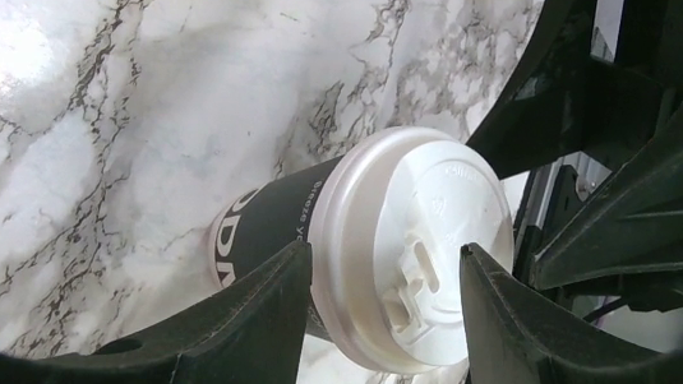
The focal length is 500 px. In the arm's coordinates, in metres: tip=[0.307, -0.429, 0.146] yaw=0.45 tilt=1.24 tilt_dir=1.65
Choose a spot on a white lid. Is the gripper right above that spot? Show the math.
White lid: at (411, 197)
Spot straight below the gripper: (372, 255)
Gap right in the image ~ 0.013 m
Gap up in the image ~ 0.019 m
Image right, in the arm's axes = (cos(yaw), sin(yaw)) = (cos(0.45), sin(0.45)) = (0.900, 0.435)
Image up, in the arm's axes = (-sin(yaw), cos(yaw)) = (-0.435, 0.900)
Move = gap right * image right + gap up * image up = 0.013 * (0.900, 0.435) + 0.019 * (-0.435, 0.900) = (0.003, 0.023) m
Target = tip + move = (0.307, -0.429) + (0.003, 0.023) = (0.310, -0.406) m
Length of the move = sqrt(0.003**2 + 0.023**2) = 0.023 m
Lined up (within 0.02 m)? 0.023 >= 0.02, so no
